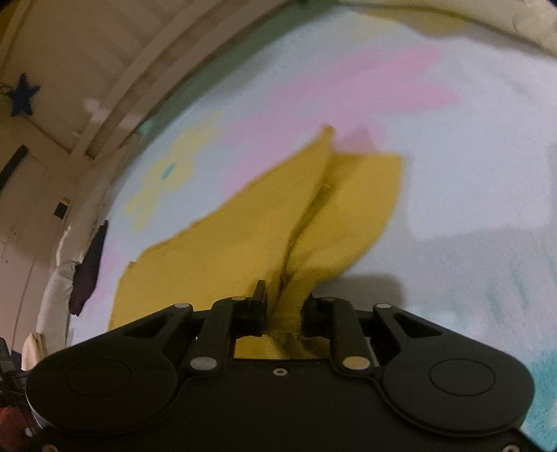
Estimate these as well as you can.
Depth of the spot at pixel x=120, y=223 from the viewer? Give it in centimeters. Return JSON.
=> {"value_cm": 55.4}
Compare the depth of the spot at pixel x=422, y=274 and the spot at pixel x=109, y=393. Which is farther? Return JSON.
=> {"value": "spot at pixel x=422, y=274"}
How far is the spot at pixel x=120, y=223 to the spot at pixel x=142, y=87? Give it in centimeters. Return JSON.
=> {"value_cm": 65.6}
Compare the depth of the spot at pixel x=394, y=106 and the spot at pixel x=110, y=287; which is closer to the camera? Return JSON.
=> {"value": "spot at pixel x=394, y=106"}
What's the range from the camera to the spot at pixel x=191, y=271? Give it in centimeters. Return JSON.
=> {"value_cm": 24.2}
